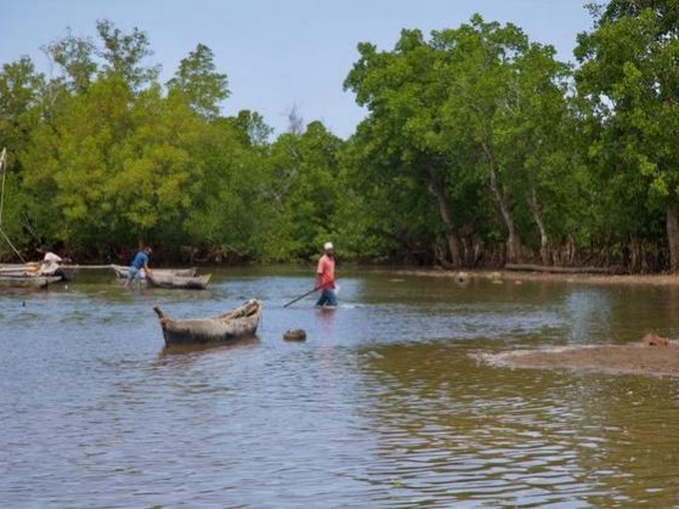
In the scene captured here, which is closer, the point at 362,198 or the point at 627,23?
the point at 627,23

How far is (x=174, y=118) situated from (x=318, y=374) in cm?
6215

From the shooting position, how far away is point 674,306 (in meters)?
32.4

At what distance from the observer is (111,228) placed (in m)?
76.1

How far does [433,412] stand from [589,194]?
4406 centimetres

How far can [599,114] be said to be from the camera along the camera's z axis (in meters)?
46.9

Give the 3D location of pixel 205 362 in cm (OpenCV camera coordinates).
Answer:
(-237, 192, 2013)

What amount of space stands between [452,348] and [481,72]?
40.8 meters

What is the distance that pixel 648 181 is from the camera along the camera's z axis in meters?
45.8

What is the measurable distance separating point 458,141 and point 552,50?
6974 millimetres

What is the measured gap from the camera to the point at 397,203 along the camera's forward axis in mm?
72305

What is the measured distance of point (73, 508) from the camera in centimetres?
921

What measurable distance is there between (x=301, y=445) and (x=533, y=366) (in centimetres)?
734

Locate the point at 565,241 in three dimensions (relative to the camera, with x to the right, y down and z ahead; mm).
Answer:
(12228, -723, 61255)

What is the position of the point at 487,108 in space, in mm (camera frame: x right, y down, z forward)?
(7714, -7588, 58921)

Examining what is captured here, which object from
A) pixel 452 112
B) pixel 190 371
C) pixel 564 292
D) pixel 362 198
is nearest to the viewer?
pixel 190 371

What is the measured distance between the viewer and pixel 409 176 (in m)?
68.9

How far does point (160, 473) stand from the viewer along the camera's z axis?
10.6 m

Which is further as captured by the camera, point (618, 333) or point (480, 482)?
point (618, 333)

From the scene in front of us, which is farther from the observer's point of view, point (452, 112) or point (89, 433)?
point (452, 112)

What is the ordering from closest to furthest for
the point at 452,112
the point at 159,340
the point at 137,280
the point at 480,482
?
the point at 480,482, the point at 159,340, the point at 137,280, the point at 452,112

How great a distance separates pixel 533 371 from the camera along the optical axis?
1774 cm

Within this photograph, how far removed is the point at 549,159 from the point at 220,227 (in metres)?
31.0
